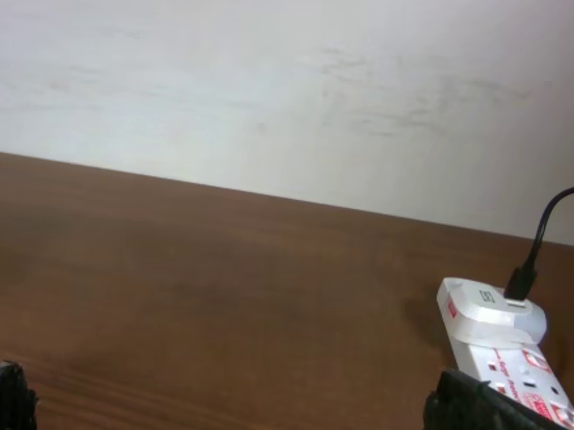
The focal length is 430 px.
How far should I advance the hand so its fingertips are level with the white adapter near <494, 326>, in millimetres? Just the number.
196
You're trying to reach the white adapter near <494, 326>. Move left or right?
right
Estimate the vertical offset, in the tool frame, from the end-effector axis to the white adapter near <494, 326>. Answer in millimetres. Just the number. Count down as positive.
131
